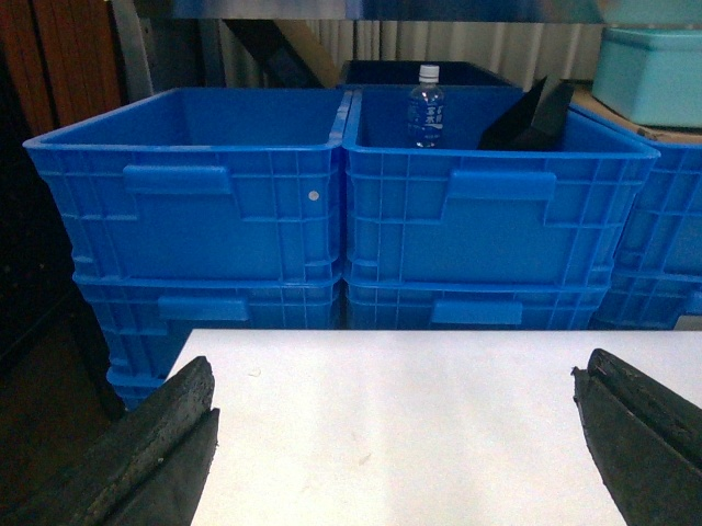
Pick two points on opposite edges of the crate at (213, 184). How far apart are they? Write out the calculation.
Real size ≈ 29.6 cm
Opposite edges: (48, 183), (337, 186)
Size in the image = √((337 - 48)² + (186 - 183)²) = 289 px
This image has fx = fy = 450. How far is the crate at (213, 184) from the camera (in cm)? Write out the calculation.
Distance = focal length · real size / size in the image = 450 · 29.6 / 289 = 46.1 cm
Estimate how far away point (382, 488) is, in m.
0.344
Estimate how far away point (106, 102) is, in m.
0.756
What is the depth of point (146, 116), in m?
0.647
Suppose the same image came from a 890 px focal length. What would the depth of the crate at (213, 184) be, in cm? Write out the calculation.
Distance = focal length · real size / size in the image = 890 · 29.6 / 289 = 91.2 cm
